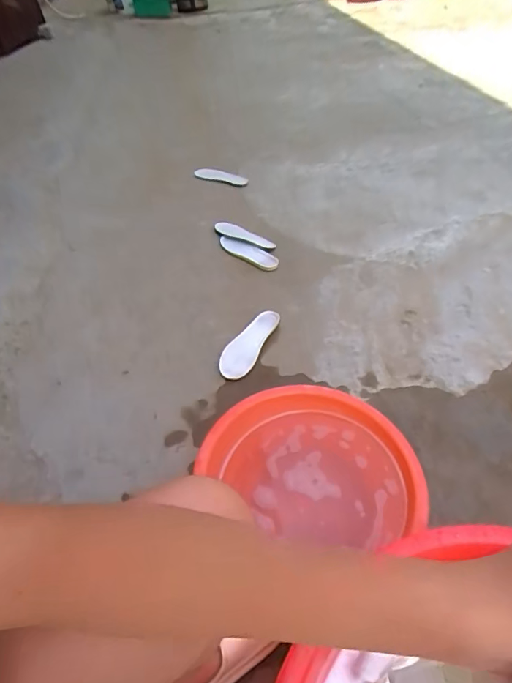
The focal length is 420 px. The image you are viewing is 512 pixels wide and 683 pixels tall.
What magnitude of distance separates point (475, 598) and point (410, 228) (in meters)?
1.304

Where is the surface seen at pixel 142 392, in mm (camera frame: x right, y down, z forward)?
(-251, 114, 940)

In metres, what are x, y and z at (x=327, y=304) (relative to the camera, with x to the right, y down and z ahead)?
(0.193, -0.101, 1.146)

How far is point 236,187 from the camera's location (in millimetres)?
1663

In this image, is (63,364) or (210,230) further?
(210,230)

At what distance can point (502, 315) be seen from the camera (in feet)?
3.533

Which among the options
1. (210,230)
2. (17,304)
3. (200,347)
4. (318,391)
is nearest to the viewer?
(318,391)

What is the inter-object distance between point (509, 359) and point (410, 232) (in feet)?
1.676

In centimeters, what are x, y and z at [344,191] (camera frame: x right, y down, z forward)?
(33.1, -55.8, 158.2)

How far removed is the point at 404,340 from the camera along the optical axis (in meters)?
1.029

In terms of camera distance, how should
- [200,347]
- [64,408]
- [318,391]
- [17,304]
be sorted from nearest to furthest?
[318,391]
[64,408]
[200,347]
[17,304]

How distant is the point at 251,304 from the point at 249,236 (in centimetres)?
27.0

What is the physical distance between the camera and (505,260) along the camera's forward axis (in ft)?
4.052

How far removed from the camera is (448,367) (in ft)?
3.194

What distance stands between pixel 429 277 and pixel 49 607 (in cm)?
119.3

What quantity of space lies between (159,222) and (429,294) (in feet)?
3.083

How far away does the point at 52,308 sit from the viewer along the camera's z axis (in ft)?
3.920

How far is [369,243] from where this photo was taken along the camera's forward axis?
1365 millimetres

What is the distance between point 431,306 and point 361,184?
0.680 meters

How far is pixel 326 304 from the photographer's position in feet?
3.759

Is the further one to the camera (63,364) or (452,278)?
(452,278)

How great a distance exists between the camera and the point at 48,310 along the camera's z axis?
1189mm
